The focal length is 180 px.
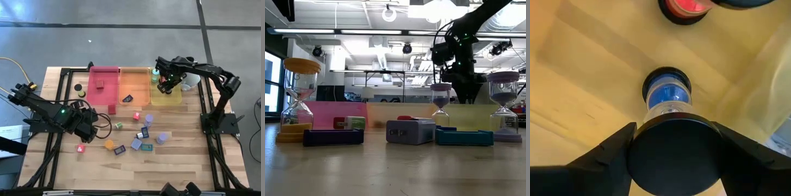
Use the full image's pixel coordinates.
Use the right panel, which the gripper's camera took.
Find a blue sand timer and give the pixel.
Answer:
[667, 101]

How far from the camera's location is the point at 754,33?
0.167 meters

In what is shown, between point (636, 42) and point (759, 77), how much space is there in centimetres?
12.1

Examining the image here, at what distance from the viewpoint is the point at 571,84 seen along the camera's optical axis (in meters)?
0.164

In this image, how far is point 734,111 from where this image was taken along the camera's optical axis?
0.178 metres

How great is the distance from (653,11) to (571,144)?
0.155 meters

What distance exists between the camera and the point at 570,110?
172mm

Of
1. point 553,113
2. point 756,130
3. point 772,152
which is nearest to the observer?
point 772,152

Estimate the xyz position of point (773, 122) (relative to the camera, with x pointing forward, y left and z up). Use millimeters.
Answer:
(136, -88, -19)

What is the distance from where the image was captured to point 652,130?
72 millimetres

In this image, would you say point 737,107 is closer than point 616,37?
No

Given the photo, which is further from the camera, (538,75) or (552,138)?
(552,138)

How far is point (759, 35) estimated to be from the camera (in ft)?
0.552

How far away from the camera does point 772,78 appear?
0.153m

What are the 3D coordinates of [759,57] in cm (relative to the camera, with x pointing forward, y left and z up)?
(17.3, -9.8, 4.0)

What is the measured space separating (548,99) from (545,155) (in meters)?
0.064

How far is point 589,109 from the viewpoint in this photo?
0.173 meters

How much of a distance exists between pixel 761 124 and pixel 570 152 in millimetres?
188
